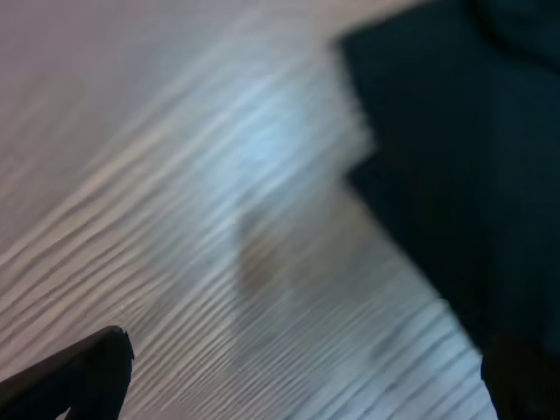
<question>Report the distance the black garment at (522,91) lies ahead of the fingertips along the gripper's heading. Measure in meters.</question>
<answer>0.112 m.</answer>
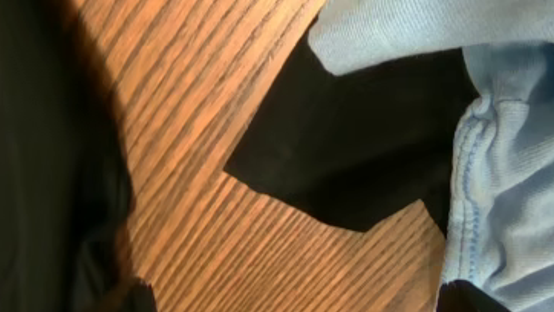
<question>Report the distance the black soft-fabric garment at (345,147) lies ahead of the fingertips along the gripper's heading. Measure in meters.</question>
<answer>0.072 m.</answer>
